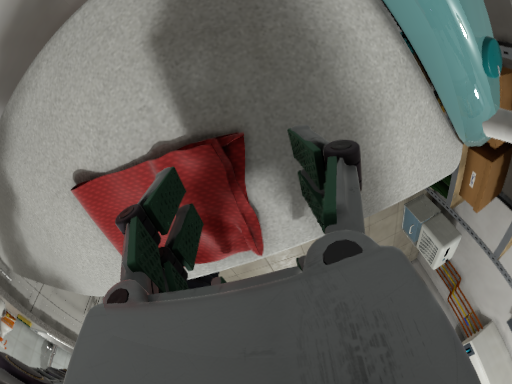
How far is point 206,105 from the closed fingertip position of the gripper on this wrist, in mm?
91

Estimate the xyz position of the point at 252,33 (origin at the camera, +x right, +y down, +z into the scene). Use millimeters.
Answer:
(-3, -129, 139)

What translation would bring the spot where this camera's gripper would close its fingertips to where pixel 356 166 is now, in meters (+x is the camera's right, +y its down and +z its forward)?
(0.049, -0.009, -0.051)

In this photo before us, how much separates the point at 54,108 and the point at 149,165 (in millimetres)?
137

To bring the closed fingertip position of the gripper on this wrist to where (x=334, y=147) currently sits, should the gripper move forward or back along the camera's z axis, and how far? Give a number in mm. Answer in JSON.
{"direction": "back", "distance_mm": 49}

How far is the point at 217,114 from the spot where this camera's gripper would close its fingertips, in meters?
0.085

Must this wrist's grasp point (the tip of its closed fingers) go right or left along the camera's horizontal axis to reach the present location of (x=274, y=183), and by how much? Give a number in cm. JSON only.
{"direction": "right", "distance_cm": 2.8}

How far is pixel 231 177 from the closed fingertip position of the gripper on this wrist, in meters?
0.079

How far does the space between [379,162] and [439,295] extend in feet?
8.683

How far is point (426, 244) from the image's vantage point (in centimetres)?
125.0

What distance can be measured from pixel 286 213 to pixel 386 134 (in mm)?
148

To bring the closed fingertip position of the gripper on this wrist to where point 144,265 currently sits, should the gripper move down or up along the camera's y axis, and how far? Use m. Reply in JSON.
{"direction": "down", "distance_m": 0.026}

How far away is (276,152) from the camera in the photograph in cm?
20.1

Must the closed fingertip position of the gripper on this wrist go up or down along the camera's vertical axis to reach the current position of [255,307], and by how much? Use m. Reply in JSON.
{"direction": "down", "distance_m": 0.021}

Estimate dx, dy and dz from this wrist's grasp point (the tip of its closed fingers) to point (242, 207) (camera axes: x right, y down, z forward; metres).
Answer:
(-0.006, 0.018, 0.098)

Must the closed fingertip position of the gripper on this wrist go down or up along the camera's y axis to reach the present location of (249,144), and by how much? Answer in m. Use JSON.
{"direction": "up", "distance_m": 0.043}

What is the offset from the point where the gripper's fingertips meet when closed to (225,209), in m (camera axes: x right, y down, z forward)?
(-0.024, 0.020, 0.098)

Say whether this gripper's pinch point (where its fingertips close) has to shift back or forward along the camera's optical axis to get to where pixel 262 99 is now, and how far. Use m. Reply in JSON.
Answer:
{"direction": "forward", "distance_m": 0.043}

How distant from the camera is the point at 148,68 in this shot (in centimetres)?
14.4

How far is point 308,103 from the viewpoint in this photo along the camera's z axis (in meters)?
0.177
